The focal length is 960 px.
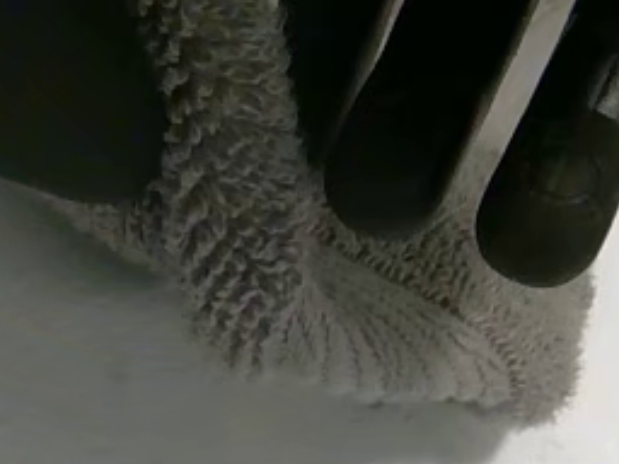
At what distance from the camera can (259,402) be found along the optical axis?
0.168 metres

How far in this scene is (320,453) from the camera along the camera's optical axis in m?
0.170

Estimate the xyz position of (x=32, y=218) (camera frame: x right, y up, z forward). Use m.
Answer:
(-0.047, 0.002, 0.159)

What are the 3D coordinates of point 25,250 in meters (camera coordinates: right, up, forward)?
(-0.047, -0.003, 0.155)

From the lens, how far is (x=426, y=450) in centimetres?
18.8

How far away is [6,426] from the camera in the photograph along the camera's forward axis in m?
0.135

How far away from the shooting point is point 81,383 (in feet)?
0.482

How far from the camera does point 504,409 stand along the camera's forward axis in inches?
8.29

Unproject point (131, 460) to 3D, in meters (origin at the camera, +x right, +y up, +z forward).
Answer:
(-0.027, -0.035, 0.145)

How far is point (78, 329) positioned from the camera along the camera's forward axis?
0.499 feet

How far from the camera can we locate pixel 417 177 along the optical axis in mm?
120

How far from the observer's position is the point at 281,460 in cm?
16.4

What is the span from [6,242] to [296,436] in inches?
2.38
